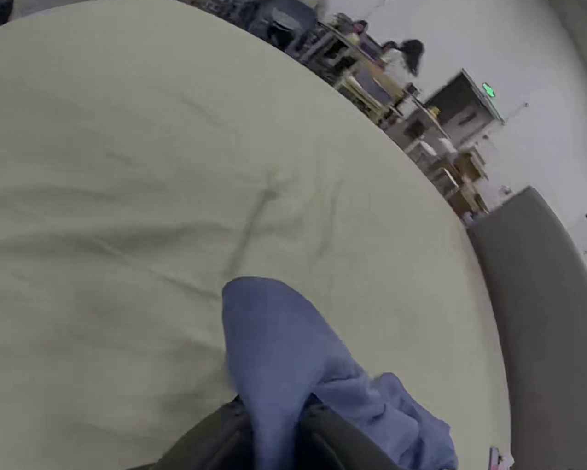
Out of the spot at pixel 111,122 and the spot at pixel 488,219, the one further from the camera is the spot at pixel 488,219.
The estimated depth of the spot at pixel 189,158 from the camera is 12.7 inches.
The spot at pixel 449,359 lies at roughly 16.6 inches from the camera.
